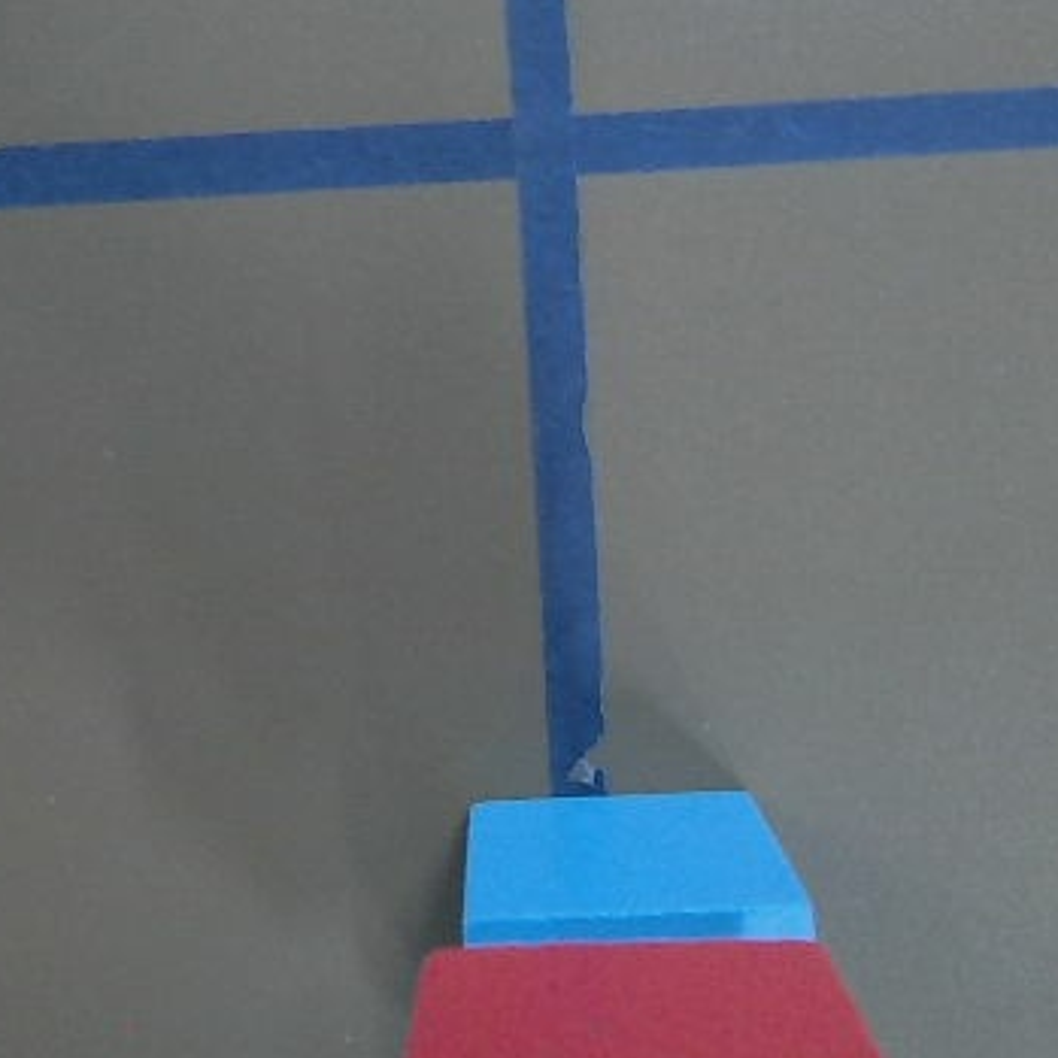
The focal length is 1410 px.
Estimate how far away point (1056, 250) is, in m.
0.236
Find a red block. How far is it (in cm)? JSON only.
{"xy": [659, 1047], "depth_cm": 14.5}
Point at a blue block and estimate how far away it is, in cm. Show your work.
Position in the image: (632, 865)
Opposite edges: (464, 872), (791, 866)
Apparent span = sqrt((791 - 464)**2 + (872 - 866)**2) = 327 px
Actual span ~ 4.8 cm
Depth = focal length * actual span / apparent span = 1410 * 4.8 / 327 = 20.7 cm
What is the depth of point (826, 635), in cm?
24.0
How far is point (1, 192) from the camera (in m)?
0.232
